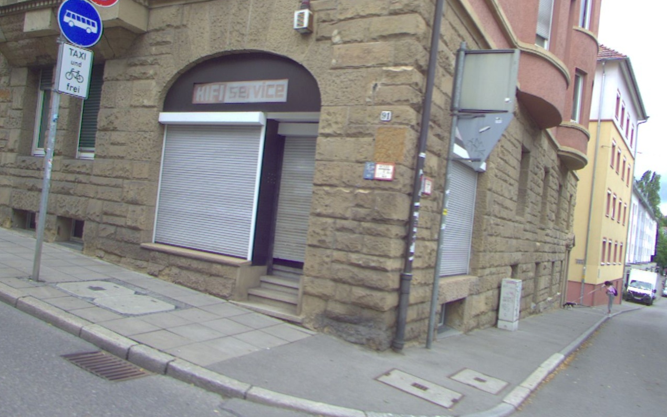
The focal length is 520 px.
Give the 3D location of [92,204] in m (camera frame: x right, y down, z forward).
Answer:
(-4.27, -0.08, 9.04)

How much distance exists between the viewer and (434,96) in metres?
6.46

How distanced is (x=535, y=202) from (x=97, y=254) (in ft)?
38.0

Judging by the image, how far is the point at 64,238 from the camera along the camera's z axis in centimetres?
958

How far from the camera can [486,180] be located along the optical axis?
33.0ft

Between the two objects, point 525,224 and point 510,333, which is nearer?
point 510,333

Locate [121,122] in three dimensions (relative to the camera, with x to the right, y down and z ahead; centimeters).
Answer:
(-364, -142, 876)

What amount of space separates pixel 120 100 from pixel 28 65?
3.03 m

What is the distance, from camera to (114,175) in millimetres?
8763

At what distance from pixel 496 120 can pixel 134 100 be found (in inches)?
229

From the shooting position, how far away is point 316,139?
769 centimetres

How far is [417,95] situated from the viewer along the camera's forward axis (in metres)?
6.26

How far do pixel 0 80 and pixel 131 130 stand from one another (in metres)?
4.41

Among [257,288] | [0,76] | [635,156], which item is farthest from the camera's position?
[635,156]

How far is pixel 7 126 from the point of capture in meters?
10.5

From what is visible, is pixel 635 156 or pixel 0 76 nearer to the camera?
pixel 0 76

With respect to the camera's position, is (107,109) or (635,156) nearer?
(107,109)

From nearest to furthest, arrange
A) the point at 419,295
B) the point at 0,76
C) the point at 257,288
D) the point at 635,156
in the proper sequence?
the point at 419,295, the point at 257,288, the point at 0,76, the point at 635,156

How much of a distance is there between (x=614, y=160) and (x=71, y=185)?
107ft

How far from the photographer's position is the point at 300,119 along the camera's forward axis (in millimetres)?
7331

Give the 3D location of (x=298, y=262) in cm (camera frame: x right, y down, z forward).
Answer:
(-52, 77, 770)

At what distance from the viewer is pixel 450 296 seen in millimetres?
8323

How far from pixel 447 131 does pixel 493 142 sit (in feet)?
2.61
